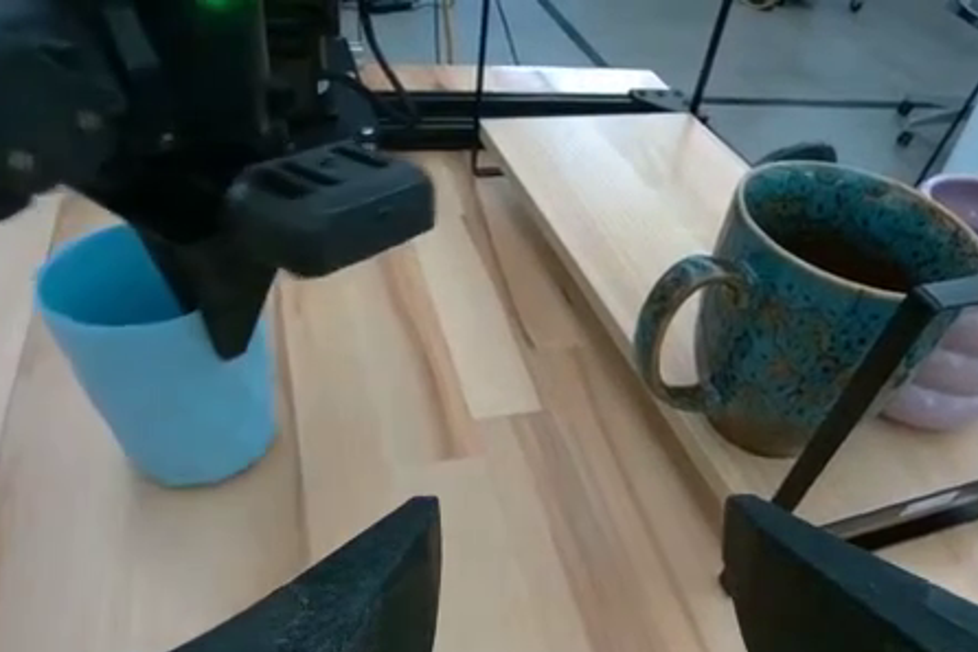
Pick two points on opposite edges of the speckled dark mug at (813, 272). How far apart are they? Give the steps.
True size ≈ 14.1 cm
Endpoints: (676, 407), (904, 185)
Apparent size = √((904 - 676)² + (407 - 185)²) = 318 px
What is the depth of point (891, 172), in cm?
271.5
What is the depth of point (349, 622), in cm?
6.6
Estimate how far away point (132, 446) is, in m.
0.322
